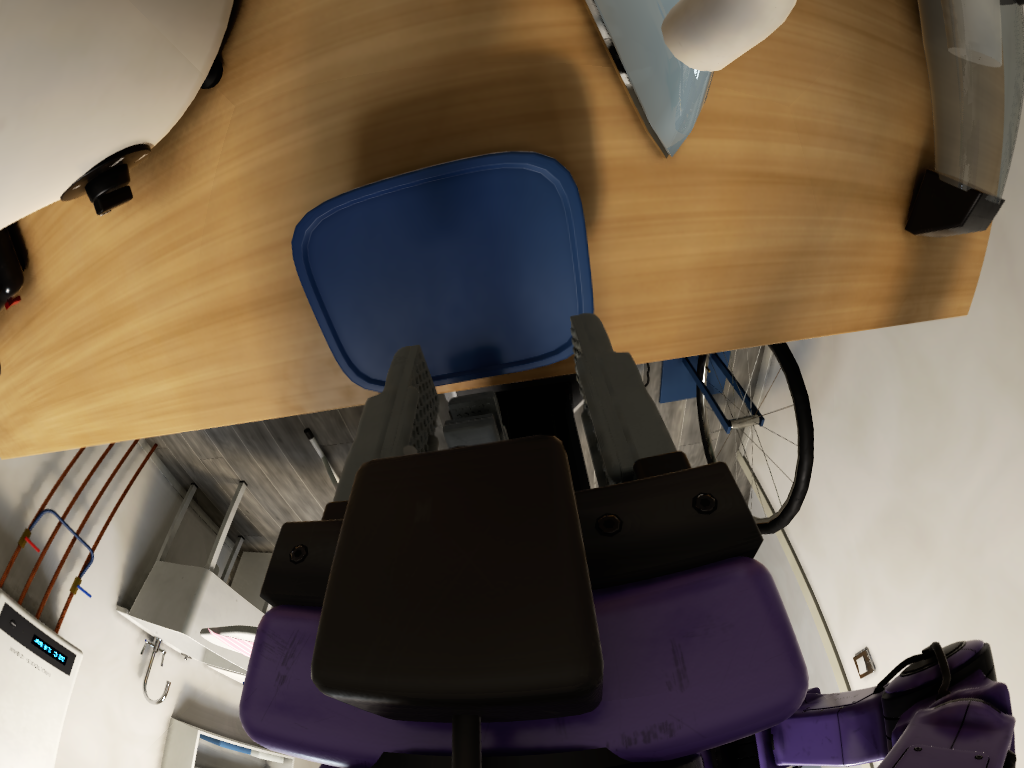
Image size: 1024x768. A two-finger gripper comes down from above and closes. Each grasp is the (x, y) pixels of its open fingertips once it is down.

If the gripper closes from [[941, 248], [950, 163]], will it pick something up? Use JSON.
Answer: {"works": false, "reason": "slips"}

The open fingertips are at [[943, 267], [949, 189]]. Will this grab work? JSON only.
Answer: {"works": false, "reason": "finger_hits_object"}

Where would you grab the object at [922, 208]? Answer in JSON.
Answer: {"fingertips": [[959, 235], [972, 173]]}

